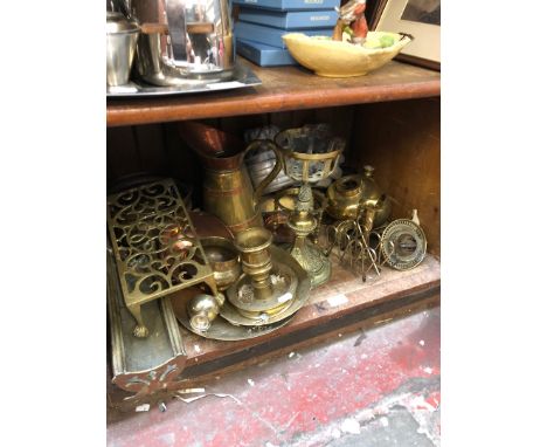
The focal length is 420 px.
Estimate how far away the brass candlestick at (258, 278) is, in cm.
70.0
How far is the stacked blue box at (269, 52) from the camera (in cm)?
68.6
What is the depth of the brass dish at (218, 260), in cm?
75.8
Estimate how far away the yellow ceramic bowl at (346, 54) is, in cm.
61.2
